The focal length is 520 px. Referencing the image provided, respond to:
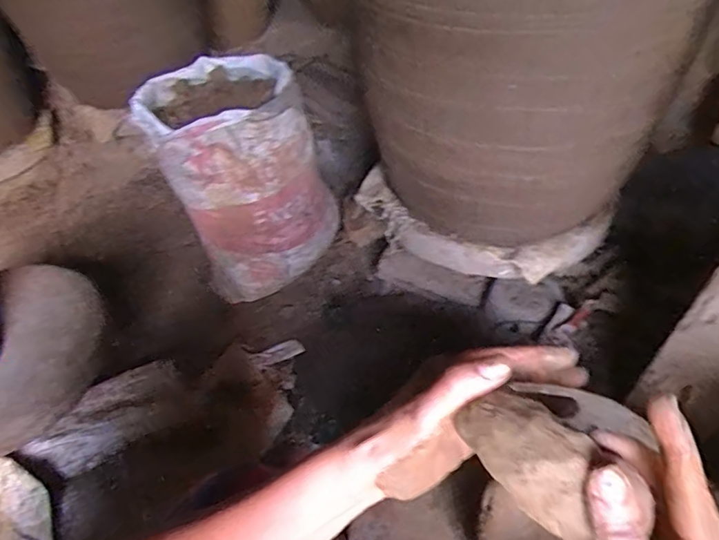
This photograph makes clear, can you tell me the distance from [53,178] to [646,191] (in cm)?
129.5

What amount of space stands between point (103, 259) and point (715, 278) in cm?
119.0

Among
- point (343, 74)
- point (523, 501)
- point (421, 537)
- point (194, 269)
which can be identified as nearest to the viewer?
point (523, 501)

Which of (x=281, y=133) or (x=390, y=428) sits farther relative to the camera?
(x=281, y=133)

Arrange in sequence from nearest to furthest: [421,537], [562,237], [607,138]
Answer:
1. [421,537]
2. [607,138]
3. [562,237]

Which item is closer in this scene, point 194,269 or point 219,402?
point 219,402

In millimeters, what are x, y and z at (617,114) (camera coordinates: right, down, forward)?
(285, -172, 573)

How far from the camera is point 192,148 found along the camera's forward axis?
32.60 inches

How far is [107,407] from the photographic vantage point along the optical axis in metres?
0.848

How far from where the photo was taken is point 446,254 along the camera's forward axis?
31.29 inches

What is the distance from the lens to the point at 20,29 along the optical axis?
1.175 meters

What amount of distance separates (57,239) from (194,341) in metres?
0.491

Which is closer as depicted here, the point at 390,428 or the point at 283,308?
the point at 390,428

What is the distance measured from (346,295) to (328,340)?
108 millimetres

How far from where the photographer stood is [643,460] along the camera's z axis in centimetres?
25.4

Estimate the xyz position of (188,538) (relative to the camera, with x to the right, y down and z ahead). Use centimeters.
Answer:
(-10.1, 15.8, 30.6)

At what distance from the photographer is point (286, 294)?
1.075 metres

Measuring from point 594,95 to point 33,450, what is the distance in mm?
904

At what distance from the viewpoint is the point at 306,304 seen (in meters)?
1.049

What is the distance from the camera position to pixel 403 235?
0.817m

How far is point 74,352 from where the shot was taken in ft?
2.570

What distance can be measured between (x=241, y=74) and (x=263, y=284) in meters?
0.397

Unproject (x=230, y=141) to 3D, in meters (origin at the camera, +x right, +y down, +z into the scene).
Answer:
(-0.209, -0.208, 0.841)
